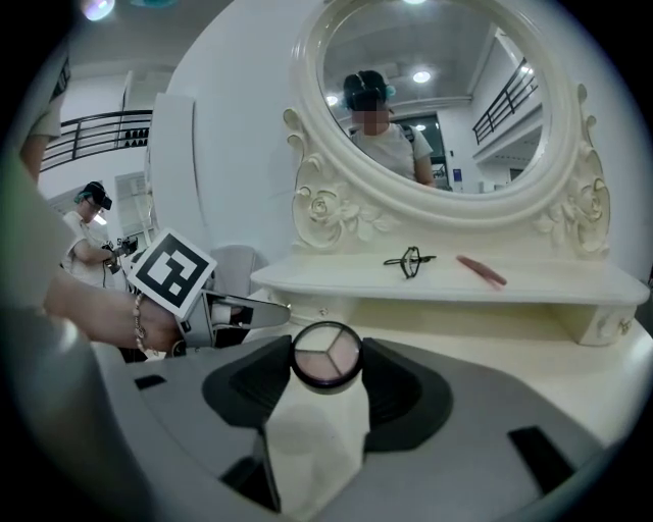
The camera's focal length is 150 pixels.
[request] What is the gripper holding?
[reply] A round makeup compact
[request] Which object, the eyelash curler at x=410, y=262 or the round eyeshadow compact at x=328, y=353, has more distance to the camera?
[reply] Looks like the eyelash curler.
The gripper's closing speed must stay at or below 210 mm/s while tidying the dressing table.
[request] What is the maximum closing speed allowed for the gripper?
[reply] The maximum closing speed allowed is 210 mm/s.
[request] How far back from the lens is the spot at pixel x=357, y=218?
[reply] Depth: 10.6 inches.
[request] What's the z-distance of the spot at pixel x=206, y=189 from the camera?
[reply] 23.6 inches from the camera.
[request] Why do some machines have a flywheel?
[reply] A flywheel stores rotational energy and helps keep the machine's speed steady.
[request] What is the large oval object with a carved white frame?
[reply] It is a mirror on a white dressing table.
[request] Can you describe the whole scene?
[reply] A gripper is being used in front of a white dressing table with ornate carving, in a bright room with white walls. A couple of small items lie on the table's shelf. Someone wearing a headset stands in the background on the left, and a person is reflected in the glass.
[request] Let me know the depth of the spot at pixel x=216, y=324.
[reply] Approximately 5.6 inches.
